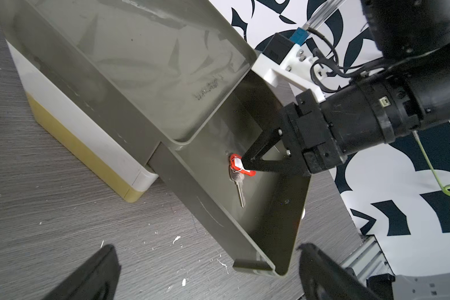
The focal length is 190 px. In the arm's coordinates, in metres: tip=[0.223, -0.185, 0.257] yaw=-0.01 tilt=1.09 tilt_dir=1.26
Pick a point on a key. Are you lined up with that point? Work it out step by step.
Key: at (237, 176)
Where the gripper would land if it went straight down: (123, 265)
Error right in the picture ≈ 0.100 m
Error up in the picture ≈ 0.093 m
Picture right, in the arm's axes = (cos(yaw), sin(yaw)) = (cos(-0.01), sin(-0.01)) = (1.000, -0.010)
Picture up, in the arm's axes = (-sin(yaw), cos(yaw)) = (0.010, 1.000)
Move = error right * picture right + error up * picture up = 0.100 * (1.000, -0.010) + 0.093 * (0.010, 1.000) = (0.101, 0.092) m
Target = tip + move = (0.223, -0.185) + (0.101, 0.092) = (0.324, -0.093) m
Distance to move = sqrt(0.101^2 + 0.092^2) = 0.137 m
Lined up (within 0.02 m)? 0.137 >= 0.02, so no
